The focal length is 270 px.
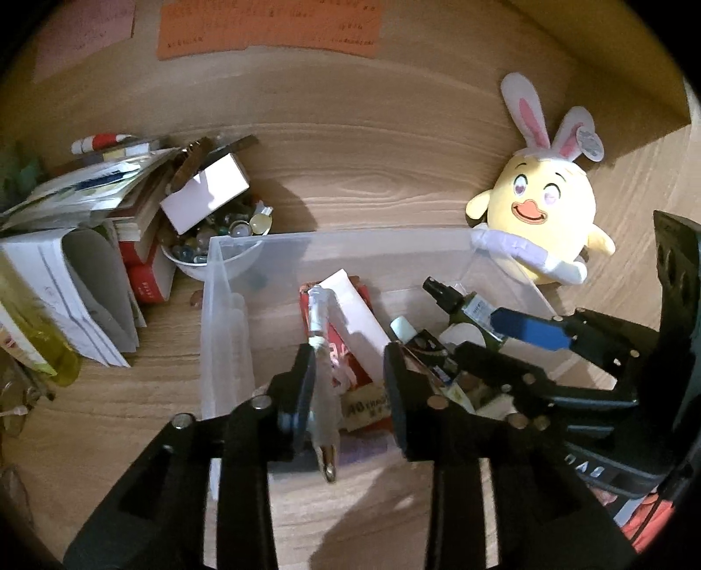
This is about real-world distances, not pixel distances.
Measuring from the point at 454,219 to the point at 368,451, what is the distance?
343mm

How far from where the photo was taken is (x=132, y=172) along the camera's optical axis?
0.392ft

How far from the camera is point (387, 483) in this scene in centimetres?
14.6

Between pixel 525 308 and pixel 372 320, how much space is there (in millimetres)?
147

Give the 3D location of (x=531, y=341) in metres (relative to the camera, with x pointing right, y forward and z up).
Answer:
(0.119, 0.145, -0.037)

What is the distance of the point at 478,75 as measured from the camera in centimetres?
21.8

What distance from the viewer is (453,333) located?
0.20 m

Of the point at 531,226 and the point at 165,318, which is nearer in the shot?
the point at 165,318

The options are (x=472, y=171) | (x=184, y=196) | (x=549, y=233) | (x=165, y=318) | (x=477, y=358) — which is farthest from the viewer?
(x=472, y=171)

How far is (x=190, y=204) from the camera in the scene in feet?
0.59

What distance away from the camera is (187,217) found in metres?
0.18

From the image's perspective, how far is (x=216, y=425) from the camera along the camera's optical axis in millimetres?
72

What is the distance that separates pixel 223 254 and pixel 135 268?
85mm

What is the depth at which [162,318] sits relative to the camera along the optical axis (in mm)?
204

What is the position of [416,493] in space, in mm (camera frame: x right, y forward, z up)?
(46, 142, -145)

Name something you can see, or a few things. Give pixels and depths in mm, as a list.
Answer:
- pen [322,394]: 117 mm

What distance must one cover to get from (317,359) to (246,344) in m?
0.10

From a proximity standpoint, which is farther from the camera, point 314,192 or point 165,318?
point 314,192
